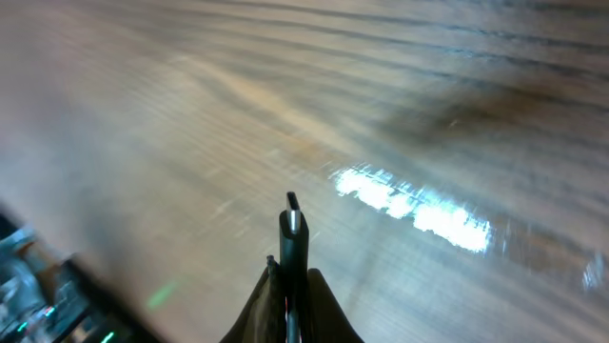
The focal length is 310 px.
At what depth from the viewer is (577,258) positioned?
0.326ft

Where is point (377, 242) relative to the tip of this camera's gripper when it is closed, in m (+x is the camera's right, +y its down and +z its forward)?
(0.035, -0.002, 0.045)

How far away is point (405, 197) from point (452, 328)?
6.7cm

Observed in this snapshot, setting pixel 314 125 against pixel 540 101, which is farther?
pixel 314 125

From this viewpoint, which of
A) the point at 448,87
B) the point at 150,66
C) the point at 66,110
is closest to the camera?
the point at 448,87

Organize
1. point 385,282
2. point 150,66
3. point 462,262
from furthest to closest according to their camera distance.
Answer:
point 150,66 → point 385,282 → point 462,262

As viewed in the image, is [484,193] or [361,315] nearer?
[484,193]

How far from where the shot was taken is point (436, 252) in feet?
0.414

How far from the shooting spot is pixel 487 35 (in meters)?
0.088

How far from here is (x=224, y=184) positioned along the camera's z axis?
18.4cm

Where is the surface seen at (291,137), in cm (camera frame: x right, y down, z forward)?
(-0.5, -1.5, 14.1)

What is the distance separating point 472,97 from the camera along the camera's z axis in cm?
9.6

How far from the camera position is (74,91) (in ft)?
0.772

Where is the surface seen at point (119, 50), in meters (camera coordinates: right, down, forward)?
(-0.109, -0.072, 0.183)

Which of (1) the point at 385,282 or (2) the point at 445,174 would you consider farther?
(1) the point at 385,282

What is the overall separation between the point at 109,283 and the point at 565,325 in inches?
18.57

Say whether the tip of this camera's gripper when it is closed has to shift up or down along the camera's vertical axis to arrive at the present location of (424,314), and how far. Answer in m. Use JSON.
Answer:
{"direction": "down", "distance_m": 0.033}

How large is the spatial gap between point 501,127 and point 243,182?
0.124m

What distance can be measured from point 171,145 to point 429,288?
16.5cm

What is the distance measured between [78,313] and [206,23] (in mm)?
444

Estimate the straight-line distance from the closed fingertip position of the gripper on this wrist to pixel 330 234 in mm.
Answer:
61

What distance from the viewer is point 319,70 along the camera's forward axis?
120mm

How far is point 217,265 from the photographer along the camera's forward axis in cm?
22.9

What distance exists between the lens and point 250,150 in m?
0.159

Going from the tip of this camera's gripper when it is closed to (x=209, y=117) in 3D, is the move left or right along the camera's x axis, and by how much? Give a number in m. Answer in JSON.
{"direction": "left", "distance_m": 0.049}

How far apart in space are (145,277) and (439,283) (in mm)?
305

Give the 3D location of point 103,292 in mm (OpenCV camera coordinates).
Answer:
(-274, 170, 422)
